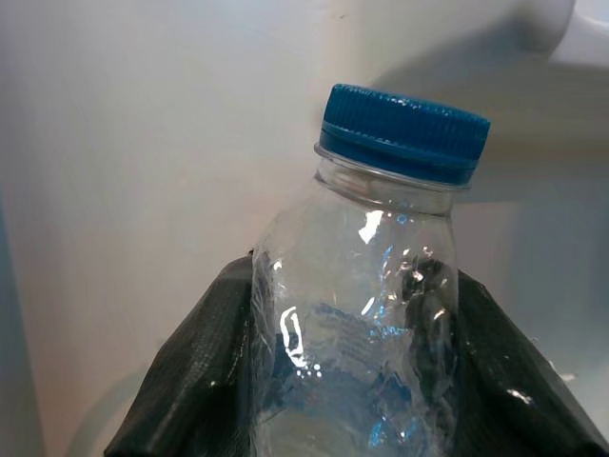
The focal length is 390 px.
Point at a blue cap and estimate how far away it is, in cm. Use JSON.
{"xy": [398, 133], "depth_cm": 6.6}
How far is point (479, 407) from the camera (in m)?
0.064
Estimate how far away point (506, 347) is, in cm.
6.4
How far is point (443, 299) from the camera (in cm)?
7.2
